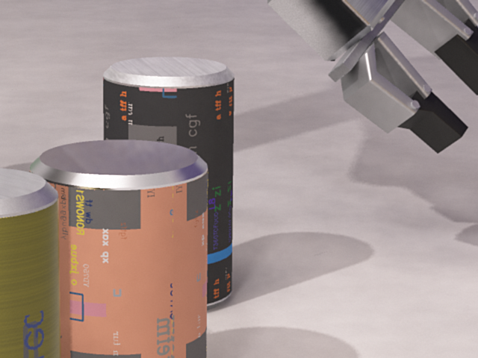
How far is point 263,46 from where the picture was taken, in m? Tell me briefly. Around 1.648 meters.
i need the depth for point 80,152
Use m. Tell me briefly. That's 0.693 meters.
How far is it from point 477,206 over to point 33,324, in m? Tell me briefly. It's about 0.557 meters.
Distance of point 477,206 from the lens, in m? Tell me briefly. Depth: 1.046 meters.
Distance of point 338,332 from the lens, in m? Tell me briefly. Maybe 0.808 meters.
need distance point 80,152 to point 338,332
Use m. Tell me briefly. They're about 0.185 meters apart.
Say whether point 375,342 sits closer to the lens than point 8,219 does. No
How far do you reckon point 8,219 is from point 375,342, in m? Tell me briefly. They're about 0.314 meters apart.
